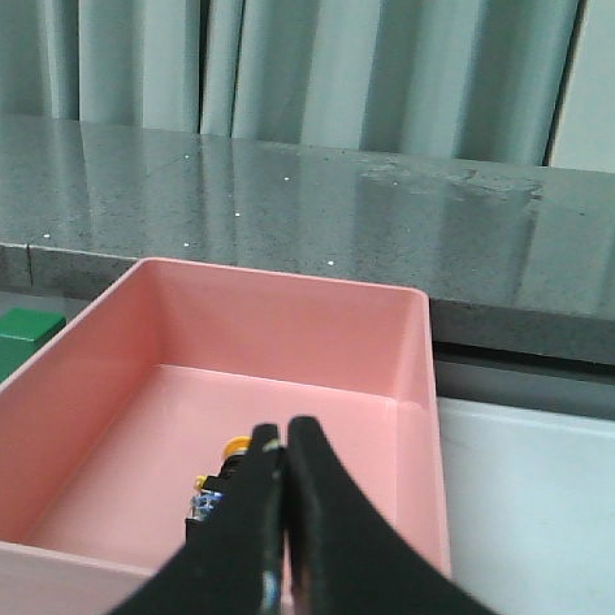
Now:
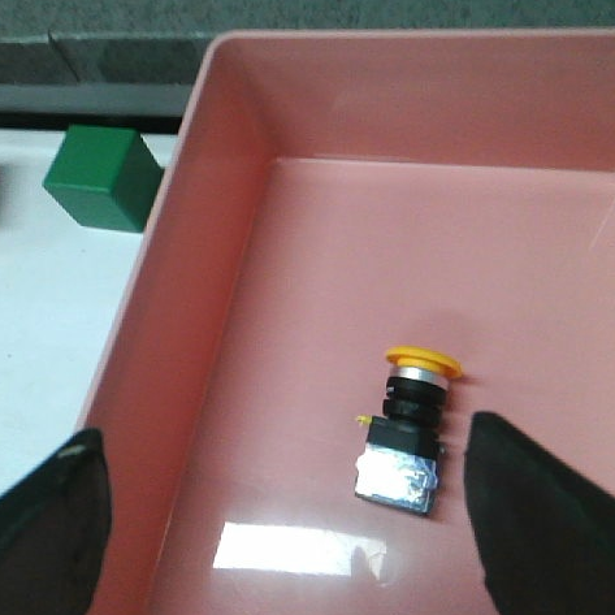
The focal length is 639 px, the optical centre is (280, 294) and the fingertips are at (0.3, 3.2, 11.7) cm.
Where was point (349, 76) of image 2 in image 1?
[224, 298]
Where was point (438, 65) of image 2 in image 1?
[281, 294]
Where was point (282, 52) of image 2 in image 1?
[185, 275]
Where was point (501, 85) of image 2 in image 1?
[316, 314]
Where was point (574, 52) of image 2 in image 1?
[356, 294]
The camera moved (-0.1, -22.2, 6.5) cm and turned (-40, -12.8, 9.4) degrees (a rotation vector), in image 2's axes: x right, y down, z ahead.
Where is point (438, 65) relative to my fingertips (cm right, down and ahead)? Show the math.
Match in image 1: (281, 294)
Lens distortion: small
With the camera's turn undone = (281, 294) rotated by (40, 12.8, -9.4) degrees = (409, -266)
Shift in y = -266 − 65 = -331 px
Pixels from centre = -266 − 294 = -560 px
Depth = (focal length × move down − pixels from centre × move ahead) ÷ shift = (639 × (-22.2) − (-560) × 6.5) ÷ (-331) = (-14185.8 − (-3640)) ÷ (-331) = -10545.8 ÷ (-331) = 31.9 cm
Right of the camera = (x − centre x) × depth ÷ focal length = (438 − 280) × 31.9 ÷ 639 = 7.9 cm
Down from the camera = (y − centre y) × depth ÷ focal length = (65 − 294) × 31.9 ÷ 639 = -11.4 cm
From the fingertips = (right, down, depth) − fingertips = (7.9, -11.4, 31.9) − (0.3, 3.2, 11.7) = (7.6, -14.6, 20.2) cm
Is that point where the fingertips would close? no
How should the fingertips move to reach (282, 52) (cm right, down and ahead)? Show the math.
Match in image 1: (185, 275)
Lens distortion: small
With the camera's turn undone = (185, 275) rotated by (40, 12.8, -9.4) degrees = (279, -261)
Shift in y = -261 − 52 = -313 px
Pixels from centre = -261 − 294 = -555 px
Depth = (focal length × move down − pixels from centre × move ahead) ÷ shift = (639 × (-22.2) − (-555) × 6.5) ÷ (-313) = (-14185.8 − (-3607.5)) ÷ (-313) = -10578.3 ÷ (-313) = 33.8 cm
Right of the camera = (x − centre x) × depth ÷ focal length = (282 − 280) × 33.8 ÷ 639 = 0.1 cm
Down from the camera = (y − centre y) × depth ÷ focal length = (52 − 294) × 33.8 ÷ 639 = -12.8 cm
From the fingertips = (right, down, depth) − fingertips = (0.1, -12.8, 33.8) − (0.3, 3.2, 11.7) = (-0.2, -16.0, 22.1) cm
Is that point where the fingertips would close? no
